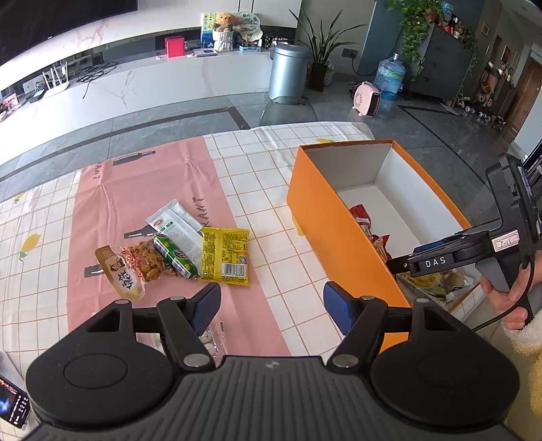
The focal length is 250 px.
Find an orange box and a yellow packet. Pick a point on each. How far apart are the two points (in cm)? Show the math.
Orange box: pixel (384, 167), depth ≈ 47.0 cm
Yellow packet: pixel (224, 262), depth ≈ 33.6 cm
Gap across the image ≈ 33.9 cm
Depth gap = 47.0 - 33.6 = 13.4 cm
Distance = √(gap across the image² + depth gap²) = √(33.9² + 13.4²) = 36.5 cm
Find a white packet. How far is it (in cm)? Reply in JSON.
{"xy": [164, 221], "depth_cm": 37.8}
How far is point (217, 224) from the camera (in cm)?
39.7
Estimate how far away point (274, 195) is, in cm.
45.2
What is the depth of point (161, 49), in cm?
135.1
